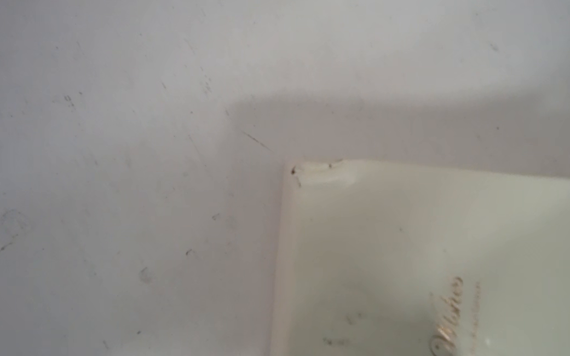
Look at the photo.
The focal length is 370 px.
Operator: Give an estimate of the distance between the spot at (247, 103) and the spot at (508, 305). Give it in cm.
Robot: approximately 9.2 centimeters
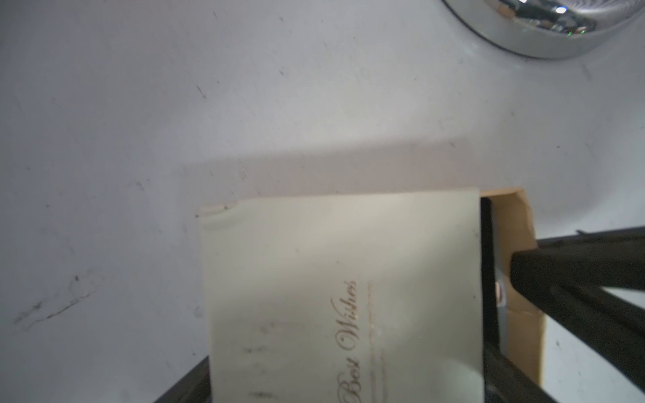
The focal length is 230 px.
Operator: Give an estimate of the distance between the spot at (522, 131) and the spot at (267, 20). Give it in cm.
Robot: approximately 14.2 centimeters
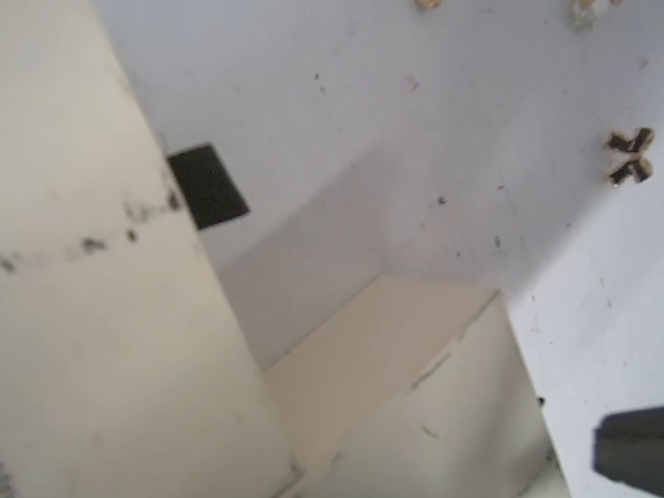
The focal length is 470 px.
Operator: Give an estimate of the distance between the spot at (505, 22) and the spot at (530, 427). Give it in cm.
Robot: approximately 9.5 centimeters
